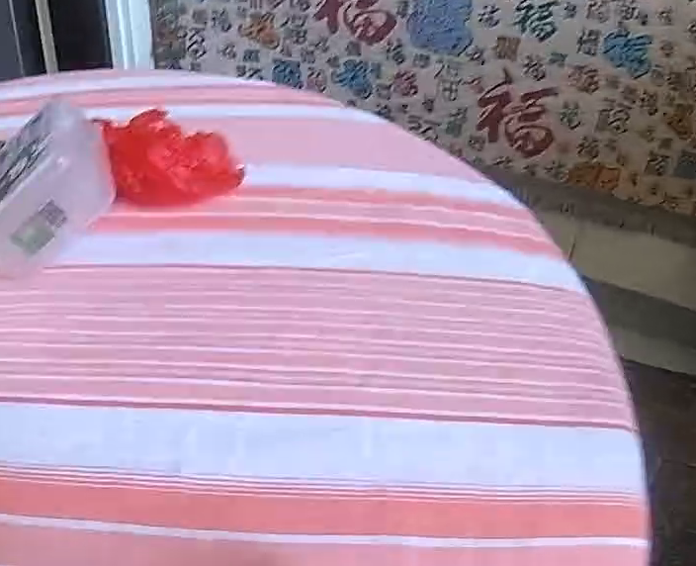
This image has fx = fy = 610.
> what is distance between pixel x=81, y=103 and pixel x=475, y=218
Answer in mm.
My estimate is 289 millimeters.
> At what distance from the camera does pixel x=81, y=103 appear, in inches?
Pixel x=81, y=103 sits about 15.8 inches away.
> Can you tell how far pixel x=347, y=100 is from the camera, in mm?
It's 835 millimeters away.
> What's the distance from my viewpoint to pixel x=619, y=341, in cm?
I'd estimate 96.4 centimeters.
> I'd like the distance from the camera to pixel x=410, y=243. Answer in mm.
Somewhere near 269 millimeters.
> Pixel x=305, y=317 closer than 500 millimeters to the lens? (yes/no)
Yes
